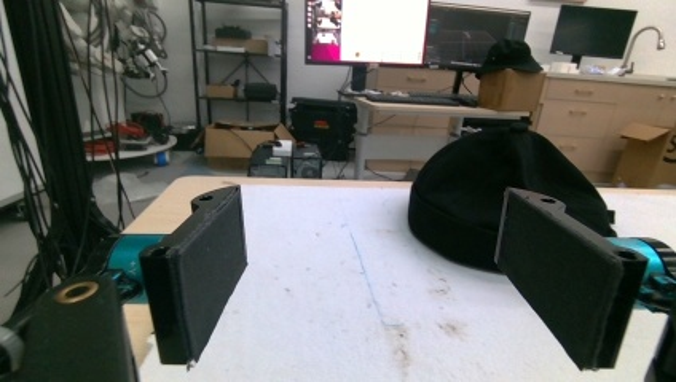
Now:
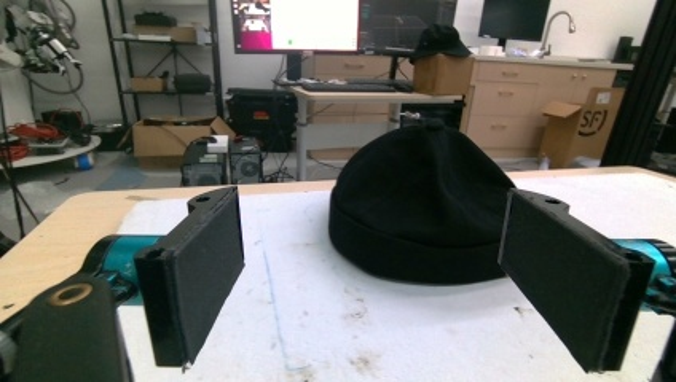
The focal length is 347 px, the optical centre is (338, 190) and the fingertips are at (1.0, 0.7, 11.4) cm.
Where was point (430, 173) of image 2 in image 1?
[514, 171]
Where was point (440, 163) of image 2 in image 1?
[524, 162]
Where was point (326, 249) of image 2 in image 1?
[406, 236]
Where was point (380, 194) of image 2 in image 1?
[462, 189]
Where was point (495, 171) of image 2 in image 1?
[576, 175]
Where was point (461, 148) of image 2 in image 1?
[544, 151]
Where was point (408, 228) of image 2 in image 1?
[491, 219]
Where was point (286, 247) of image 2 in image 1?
[370, 231]
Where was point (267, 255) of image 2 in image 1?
[353, 236]
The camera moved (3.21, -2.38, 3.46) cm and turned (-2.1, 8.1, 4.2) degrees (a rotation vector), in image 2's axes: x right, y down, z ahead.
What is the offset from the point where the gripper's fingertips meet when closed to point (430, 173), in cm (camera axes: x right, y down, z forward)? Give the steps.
Same point in image 1: (514, 171)
Lens distortion: small
Without the rotation = (514, 171) rotated by (2.1, -8.1, -4.2) degrees = (454, 149)
Disparity in x = 454 − 430 = 24 px
Pixels from centre = 454 − 338 = 116 px
Depth = (focal length × move right − pixels from centre × move ahead) / disparity = (347 × 3.21 − 116 × 3.46) / 24 = (1113.87 − 401.36) / 24 = 712.51 / 24 = 29.7 cm
Right of the camera = (x − centre x) × depth / focal length = (430 − 338) × 29.7 / 347 = 7.9 cm
Down from the camera = (y − centre y) × depth / focal length = (173 − 190) × 29.7 / 347 = -1.5 cm
Offset = (right, down, depth) − fingertips = (7.9, -1.5, 29.7) − (1.0, 0.7, 11.4) = (6.9, -2.2, 18.3) cm
Between the fingers? no
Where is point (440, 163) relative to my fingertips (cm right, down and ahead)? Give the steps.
Same point in image 1: (524, 162)
Lens distortion: small
Without the rotation = (524, 162) rotated by (2.1, -8.1, -4.2) degrees = (463, 140)
Disparity in x = 463 − 440 = 23 px
Pixels from centre = 463 − 338 = 125 px
Depth = (focal length × move right − pixels from centre × move ahead) / disparity = (347 × 3.21 − 125 × 3.46) / 23 = (1113.87 − 432.5) / 23 = 681.37 / 23 = 29.6 cm
Right of the camera = (x − centre x) × depth / focal length = (440 − 338) × 29.6 / 347 = 8.7 cm
Down from the camera = (y − centre y) × depth / focal length = (163 − 190) × 29.6 / 347 = -2.3 cm
Offset = (right, down, depth) − fingertips = (8.7, -2.3, 29.6) − (1.0, 0.7, 11.4) = (7.7, -3.0, 18.2) cm
Between the fingers? no
